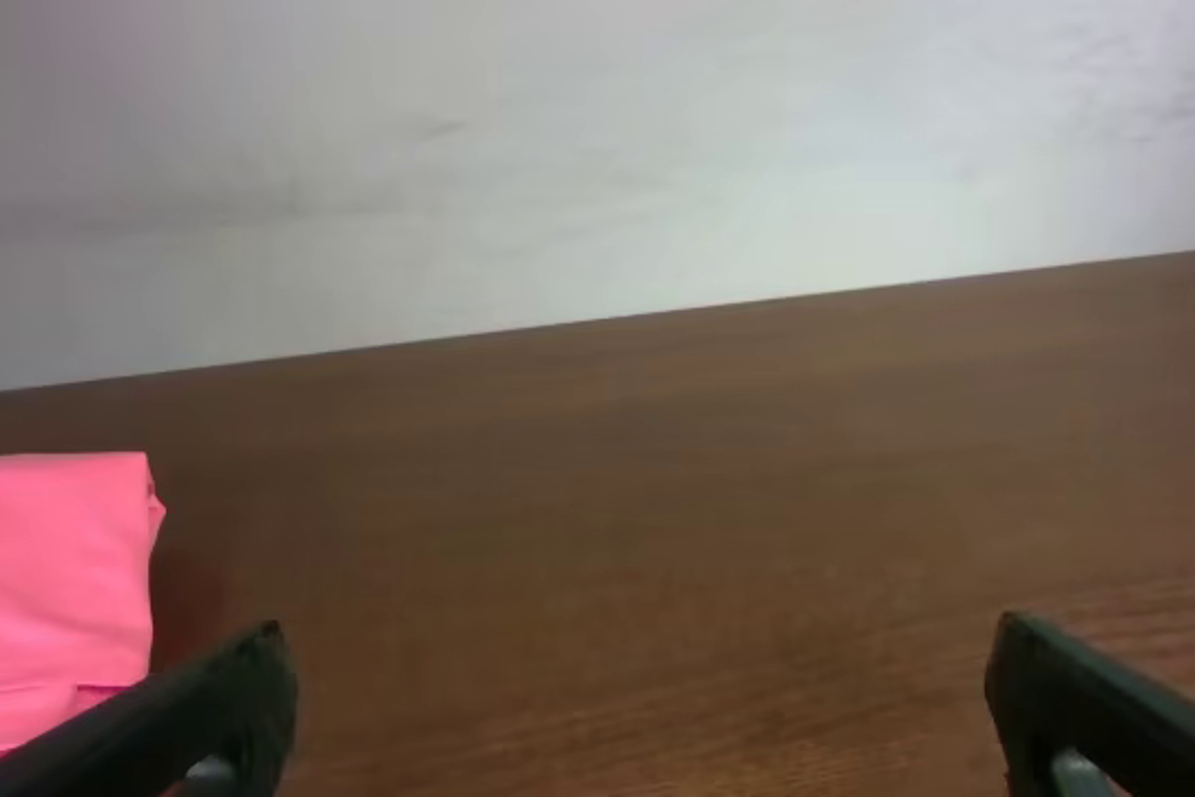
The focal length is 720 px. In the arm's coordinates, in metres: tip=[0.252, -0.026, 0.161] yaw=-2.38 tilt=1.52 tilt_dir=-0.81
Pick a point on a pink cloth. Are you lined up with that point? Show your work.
Pink cloth: at (47, 519)
Spot straight below the gripper: below the picture
Error right in the picture: about -0.277 m
Error up in the picture: about 0.187 m
Picture right, in the arm's axes = (cos(yaw), sin(yaw)) = (cos(-2.38), sin(-2.38)) = (-0.724, -0.690)
Picture up, in the arm's axes = (-sin(yaw), cos(yaw)) = (0.690, -0.724)
Move = error right * picture right + error up * picture up = -0.277 * (-0.724, -0.690) + 0.187 * (0.690, -0.724) = (0.330, 0.056) m
Goal = tip + move = (0.252, -0.026) + (0.330, 0.056) = (0.582, 0.030) m
Length of the move = sqrt(0.330^2 + 0.056^2) = 0.335 m
Lined up (within 0.02 m)? 0.335 >= 0.02, so no
